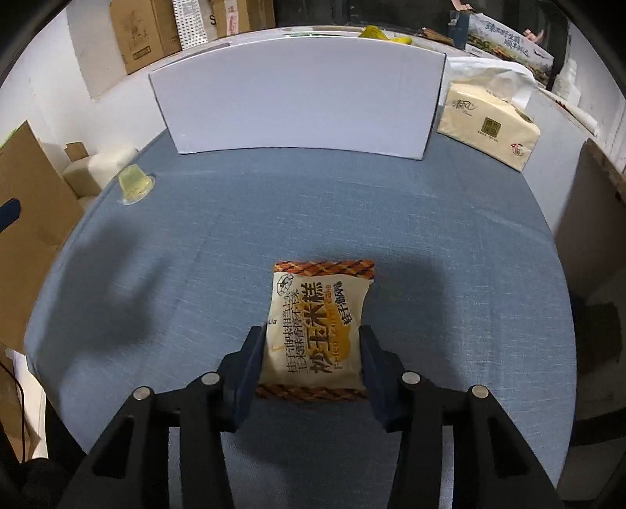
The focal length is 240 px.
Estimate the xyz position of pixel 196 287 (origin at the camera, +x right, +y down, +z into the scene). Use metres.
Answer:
(-0.075, 0.011, 0.150)

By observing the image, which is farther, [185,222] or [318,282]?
[185,222]

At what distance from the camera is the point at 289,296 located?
12.2 centimetres

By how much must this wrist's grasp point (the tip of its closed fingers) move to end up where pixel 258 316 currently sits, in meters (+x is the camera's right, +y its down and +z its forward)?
(-0.030, -0.009, 0.009)

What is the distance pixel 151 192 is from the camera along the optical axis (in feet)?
0.693

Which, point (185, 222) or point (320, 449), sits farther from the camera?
point (185, 222)

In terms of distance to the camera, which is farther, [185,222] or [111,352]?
[185,222]

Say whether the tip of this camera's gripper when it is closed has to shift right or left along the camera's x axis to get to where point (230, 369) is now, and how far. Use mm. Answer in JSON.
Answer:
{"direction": "left", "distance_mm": 31}

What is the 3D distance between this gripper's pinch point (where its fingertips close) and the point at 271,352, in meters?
0.029

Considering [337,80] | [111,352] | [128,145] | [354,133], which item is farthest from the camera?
[128,145]

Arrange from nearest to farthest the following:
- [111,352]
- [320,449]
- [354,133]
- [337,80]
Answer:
[320,449] < [111,352] < [337,80] < [354,133]

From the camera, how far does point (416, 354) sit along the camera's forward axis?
12.1 centimetres

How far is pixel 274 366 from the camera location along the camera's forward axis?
10.4 centimetres

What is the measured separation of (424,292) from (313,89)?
188mm

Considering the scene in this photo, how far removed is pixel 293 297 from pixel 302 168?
13.7cm

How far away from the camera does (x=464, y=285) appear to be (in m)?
0.140

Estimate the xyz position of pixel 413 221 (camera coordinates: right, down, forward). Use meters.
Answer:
(0.080, -0.037, 0.169)

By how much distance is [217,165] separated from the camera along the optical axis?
0.222 m

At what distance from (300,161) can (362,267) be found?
0.444ft

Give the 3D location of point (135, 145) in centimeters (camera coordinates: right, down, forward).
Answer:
(-57.8, -41.8, 56.9)

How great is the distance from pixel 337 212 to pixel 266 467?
6.88 inches

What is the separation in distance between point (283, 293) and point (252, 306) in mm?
29

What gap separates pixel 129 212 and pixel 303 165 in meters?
0.190

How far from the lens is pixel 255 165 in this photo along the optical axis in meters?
0.214

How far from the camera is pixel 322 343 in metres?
0.108

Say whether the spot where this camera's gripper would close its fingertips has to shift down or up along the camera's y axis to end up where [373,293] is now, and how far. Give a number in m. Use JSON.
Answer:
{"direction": "up", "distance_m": 0.023}

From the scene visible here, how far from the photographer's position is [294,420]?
10.8cm
